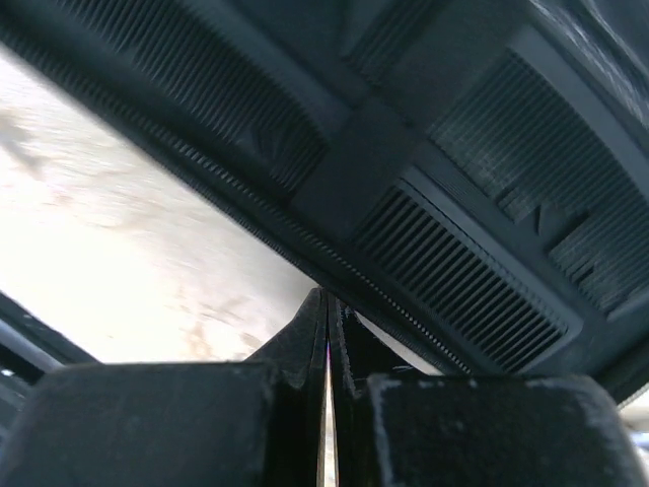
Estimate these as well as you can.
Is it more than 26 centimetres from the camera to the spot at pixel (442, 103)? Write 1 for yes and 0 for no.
0

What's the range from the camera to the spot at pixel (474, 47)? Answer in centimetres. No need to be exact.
approx. 11 centimetres

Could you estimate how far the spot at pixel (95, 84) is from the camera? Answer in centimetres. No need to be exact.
approx. 12 centimetres

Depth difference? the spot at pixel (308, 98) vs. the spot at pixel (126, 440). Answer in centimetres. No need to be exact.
approx. 9 centimetres

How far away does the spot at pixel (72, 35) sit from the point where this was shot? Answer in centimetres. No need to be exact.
approx. 12 centimetres

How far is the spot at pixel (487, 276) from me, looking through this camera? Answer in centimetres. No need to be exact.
approx. 14 centimetres

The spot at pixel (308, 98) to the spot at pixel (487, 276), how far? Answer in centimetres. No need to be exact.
approx. 8 centimetres

